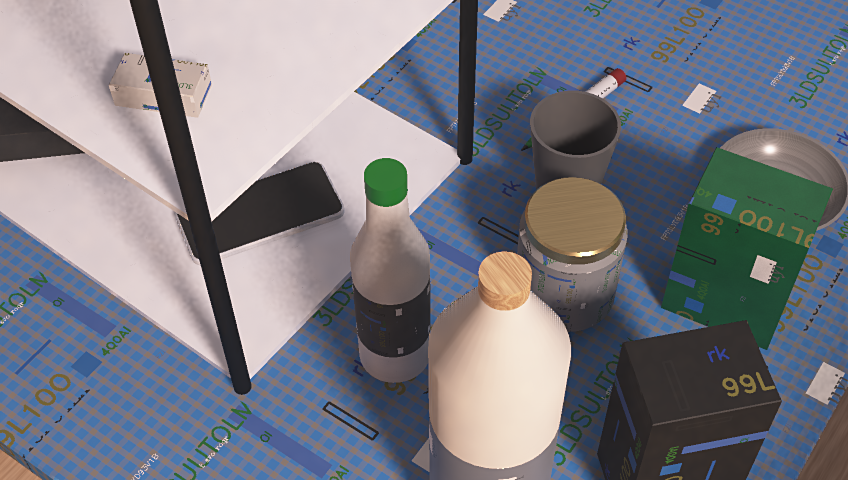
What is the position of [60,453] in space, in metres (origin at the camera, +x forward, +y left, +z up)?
(0.960, 0.289, -0.170)

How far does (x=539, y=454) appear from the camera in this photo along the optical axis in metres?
0.785

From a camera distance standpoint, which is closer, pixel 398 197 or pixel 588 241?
pixel 398 197

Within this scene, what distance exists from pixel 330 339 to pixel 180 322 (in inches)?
5.06

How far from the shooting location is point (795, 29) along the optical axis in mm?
1244

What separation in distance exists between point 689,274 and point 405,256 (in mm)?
256

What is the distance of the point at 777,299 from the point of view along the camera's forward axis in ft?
3.138

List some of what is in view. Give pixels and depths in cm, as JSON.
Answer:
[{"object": "box", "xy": [743, 244], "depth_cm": 92.8}]

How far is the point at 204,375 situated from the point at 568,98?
0.396 meters

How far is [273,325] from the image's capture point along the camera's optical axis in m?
1.023

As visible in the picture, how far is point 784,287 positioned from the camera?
0.942 meters

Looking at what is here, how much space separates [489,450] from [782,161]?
512 millimetres

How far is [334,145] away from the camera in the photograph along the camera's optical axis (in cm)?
114.4

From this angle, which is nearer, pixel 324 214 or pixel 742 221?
pixel 742 221

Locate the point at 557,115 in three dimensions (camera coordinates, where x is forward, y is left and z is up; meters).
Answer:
(1.078, -0.119, 0.111)

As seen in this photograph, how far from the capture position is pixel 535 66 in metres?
1.215

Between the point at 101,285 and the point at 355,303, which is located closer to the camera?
the point at 355,303

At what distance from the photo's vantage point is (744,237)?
921mm
